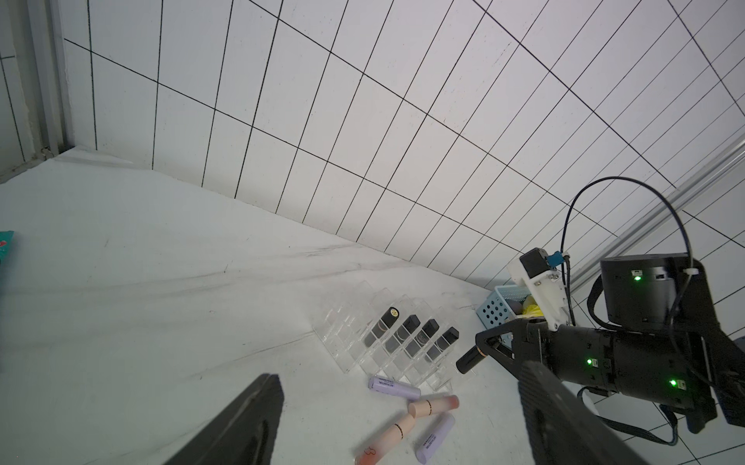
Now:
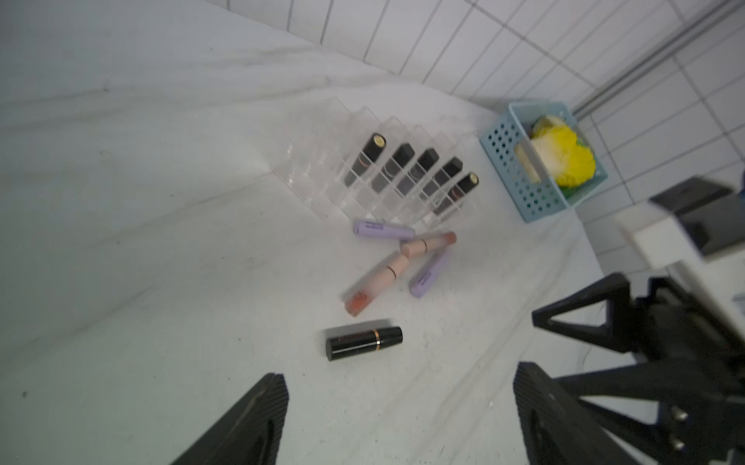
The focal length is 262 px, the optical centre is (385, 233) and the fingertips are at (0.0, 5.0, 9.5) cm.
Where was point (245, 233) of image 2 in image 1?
[285, 380]
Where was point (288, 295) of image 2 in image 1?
[308, 442]
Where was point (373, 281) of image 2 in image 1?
[382, 438]
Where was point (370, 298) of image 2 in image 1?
[379, 455]
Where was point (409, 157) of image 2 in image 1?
[416, 325]
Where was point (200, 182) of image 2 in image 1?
[263, 335]
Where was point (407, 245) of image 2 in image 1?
[413, 404]
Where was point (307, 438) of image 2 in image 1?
out of view
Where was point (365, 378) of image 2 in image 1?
out of view
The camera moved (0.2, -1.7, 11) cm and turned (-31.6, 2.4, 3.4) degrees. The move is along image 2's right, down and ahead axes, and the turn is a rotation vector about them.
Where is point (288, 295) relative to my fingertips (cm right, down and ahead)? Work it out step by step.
Same point in image 1: (308, 442)
Lens distortion: small, but non-square pixels can throw off triangulation
Estimated depth ≈ 25.4 cm
Right of the camera ≈ -9.4 cm
Down from the camera ≈ 5.6 cm
Offset = (right, down, depth) - fingertips = (-9.4, 5.6, 25.4) - (0.0, 5.0, 9.5) = (-9.4, 0.6, 15.9) cm
Would closing now pinch that exact spot? no
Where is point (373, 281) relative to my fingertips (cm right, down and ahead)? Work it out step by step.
Same point in image 1: (382, 438)
Lens distortion: small, but non-square pixels can throw off triangulation
Estimated depth ≈ 29.3 cm
Right of the camera ≈ -1.3 cm
Down from the camera ≈ 5.1 cm
Offset = (right, down, depth) - fingertips = (-1.3, 5.1, 29.3) - (0.0, 5.0, 9.5) = (-1.3, 0.1, 19.8) cm
Would closing now pinch that exact spot? no
